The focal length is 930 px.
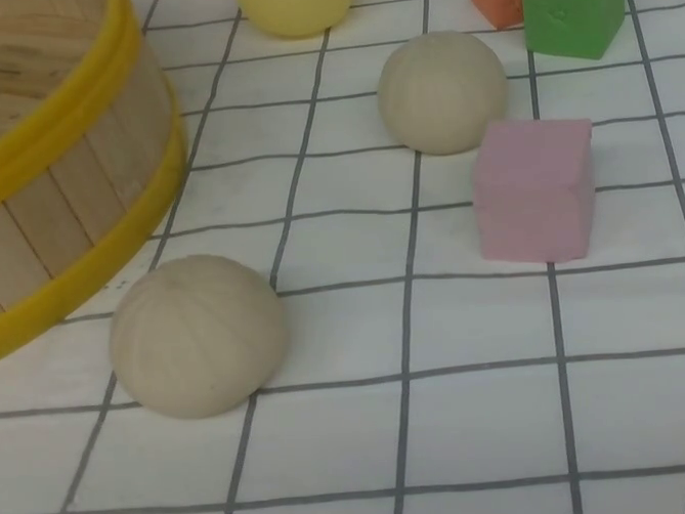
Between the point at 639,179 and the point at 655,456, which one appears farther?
the point at 639,179

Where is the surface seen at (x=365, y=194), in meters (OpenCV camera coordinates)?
(0.009, -0.025, 0.377)

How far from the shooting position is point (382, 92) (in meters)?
0.381

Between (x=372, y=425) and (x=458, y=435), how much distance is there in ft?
0.094

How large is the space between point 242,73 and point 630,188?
20.8 centimetres

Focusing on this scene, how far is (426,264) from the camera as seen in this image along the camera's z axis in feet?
1.117

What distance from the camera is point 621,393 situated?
0.918 feet

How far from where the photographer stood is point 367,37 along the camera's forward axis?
0.462 metres

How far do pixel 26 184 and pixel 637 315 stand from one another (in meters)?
0.210

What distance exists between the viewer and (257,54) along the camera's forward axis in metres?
0.473

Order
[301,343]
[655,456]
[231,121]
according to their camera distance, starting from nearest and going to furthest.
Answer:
[655,456] → [301,343] → [231,121]

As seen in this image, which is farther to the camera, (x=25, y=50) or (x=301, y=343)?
(x=25, y=50)

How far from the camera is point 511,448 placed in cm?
27.7

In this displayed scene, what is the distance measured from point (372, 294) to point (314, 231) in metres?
0.045

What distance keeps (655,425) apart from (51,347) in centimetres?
21.7

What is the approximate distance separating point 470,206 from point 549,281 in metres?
0.052

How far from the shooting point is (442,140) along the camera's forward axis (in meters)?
0.373

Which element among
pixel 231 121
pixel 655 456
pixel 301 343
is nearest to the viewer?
pixel 655 456

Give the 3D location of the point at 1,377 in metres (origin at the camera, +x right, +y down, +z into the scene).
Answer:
(-0.120, 0.043, 0.351)

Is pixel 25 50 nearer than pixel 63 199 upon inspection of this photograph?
No

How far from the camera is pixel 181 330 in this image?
0.295 metres

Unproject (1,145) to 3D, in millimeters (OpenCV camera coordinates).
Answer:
(-111, -37, 325)

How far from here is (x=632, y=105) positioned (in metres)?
0.378
